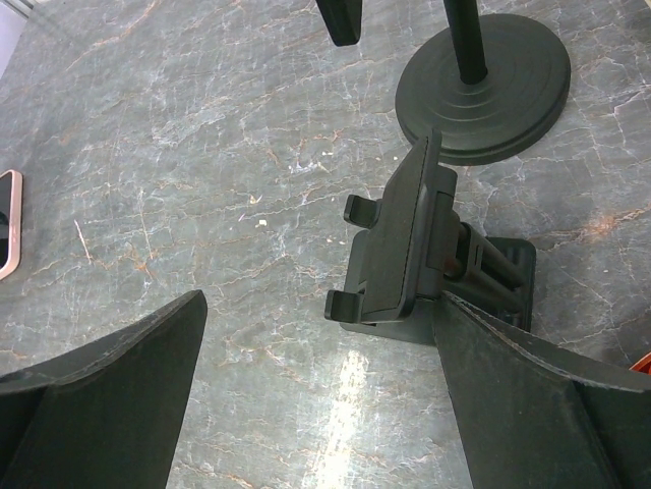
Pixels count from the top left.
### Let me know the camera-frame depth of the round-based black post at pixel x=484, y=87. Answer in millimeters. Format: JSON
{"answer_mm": 257}

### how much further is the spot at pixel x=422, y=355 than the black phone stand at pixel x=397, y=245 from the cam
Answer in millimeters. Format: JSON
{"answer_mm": 98}

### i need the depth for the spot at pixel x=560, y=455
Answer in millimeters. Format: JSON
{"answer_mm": 71}

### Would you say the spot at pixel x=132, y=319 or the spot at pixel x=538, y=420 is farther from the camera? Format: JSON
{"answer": "spot at pixel x=132, y=319"}

